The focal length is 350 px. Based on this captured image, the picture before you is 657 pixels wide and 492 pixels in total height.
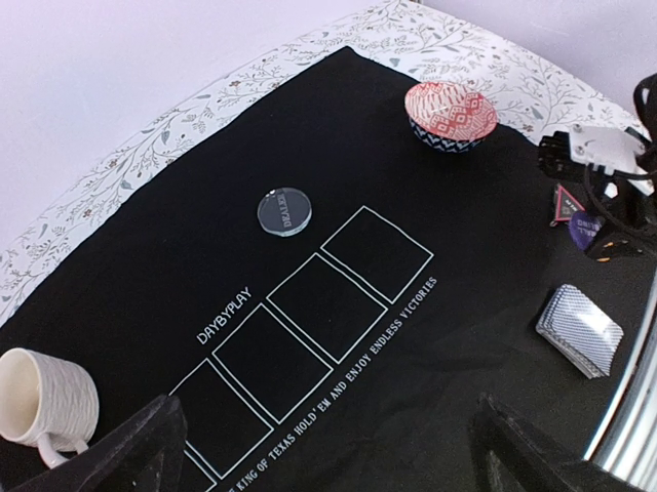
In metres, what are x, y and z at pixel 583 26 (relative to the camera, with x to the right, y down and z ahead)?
(0.514, -0.428, 0.470)

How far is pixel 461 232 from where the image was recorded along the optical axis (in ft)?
1.182

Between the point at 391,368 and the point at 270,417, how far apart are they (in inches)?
4.60

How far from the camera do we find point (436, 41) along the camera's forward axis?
57.3 centimetres

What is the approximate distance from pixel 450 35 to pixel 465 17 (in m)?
0.168

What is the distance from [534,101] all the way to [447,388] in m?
0.471

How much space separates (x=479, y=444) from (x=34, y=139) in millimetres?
570

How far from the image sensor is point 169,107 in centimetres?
51.0

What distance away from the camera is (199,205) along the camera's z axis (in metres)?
0.402

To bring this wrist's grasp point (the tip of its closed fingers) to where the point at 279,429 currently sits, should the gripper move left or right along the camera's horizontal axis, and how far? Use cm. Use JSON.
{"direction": "left", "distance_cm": 4.0}

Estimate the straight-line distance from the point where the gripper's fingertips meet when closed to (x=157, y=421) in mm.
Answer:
48

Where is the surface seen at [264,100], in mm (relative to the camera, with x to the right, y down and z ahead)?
(-92, -212, 494)

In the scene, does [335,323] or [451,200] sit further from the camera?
[451,200]

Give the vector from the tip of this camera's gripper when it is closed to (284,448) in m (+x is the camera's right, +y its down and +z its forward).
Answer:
(-0.035, 0.128, 0.172)

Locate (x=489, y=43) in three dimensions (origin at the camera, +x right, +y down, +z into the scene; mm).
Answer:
(328, -396, 571)

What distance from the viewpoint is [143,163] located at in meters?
0.453

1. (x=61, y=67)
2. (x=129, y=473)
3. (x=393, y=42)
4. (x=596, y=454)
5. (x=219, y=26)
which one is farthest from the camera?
(x=393, y=42)

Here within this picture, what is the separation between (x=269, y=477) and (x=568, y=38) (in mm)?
870

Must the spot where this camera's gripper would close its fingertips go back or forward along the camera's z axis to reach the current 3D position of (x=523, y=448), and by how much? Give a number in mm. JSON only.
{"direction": "back", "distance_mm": 31}

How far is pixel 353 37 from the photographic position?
588mm

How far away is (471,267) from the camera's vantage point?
1.112 feet

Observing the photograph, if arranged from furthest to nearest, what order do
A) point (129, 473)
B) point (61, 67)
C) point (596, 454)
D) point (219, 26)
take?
1. point (219, 26)
2. point (61, 67)
3. point (596, 454)
4. point (129, 473)

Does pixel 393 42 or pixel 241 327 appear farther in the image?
pixel 393 42

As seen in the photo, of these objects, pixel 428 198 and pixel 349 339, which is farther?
pixel 428 198

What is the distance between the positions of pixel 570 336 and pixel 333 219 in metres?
0.275

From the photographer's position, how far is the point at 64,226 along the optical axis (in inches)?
16.13

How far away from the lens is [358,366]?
29.9 cm
